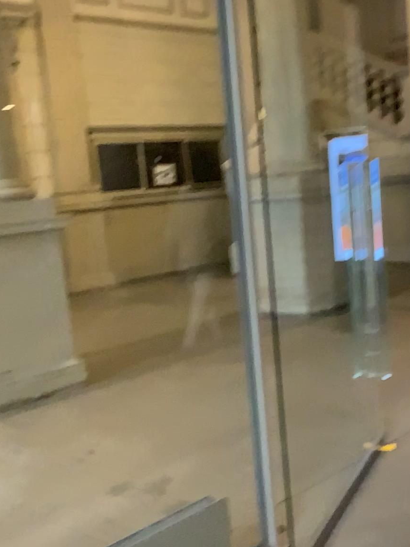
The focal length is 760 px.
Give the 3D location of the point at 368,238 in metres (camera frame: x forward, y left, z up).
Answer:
(3.92, -0.85, 0.18)

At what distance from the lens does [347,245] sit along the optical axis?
3.94 m

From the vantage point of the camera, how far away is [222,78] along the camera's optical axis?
9.17 feet

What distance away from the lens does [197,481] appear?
150 inches

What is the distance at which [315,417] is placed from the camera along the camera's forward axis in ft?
15.1

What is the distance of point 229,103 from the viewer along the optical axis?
2804 millimetres

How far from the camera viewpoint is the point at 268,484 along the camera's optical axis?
10.6 ft

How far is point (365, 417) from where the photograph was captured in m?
4.51

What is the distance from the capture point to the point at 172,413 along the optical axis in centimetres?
485

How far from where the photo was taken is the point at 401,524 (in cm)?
315

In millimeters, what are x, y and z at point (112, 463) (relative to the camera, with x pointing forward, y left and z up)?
(4156, 508, -1040)

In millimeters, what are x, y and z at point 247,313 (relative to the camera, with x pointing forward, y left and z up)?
(2873, -162, -152)
